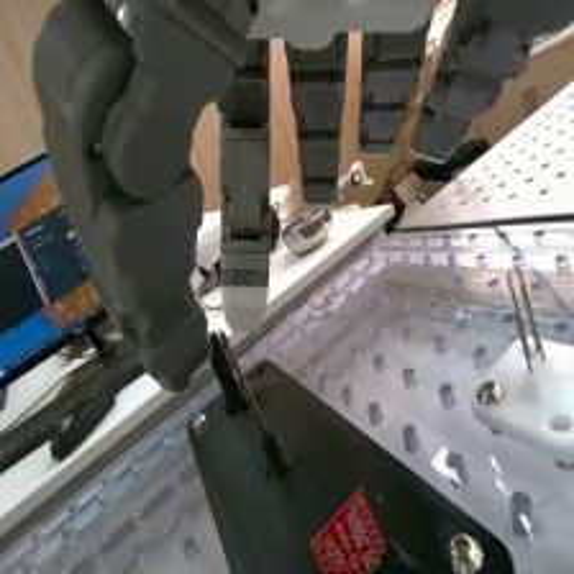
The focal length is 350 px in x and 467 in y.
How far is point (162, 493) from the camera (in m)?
0.211
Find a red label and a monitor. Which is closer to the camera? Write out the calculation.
Red label: at (352, 541), depth ≈ 10.0 cm
Monitor: at (49, 301), depth ≈ 81.2 cm
Depths: 10.0 < 81.2
Closer to the camera: red label
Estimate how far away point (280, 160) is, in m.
2.664
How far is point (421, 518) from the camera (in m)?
0.111
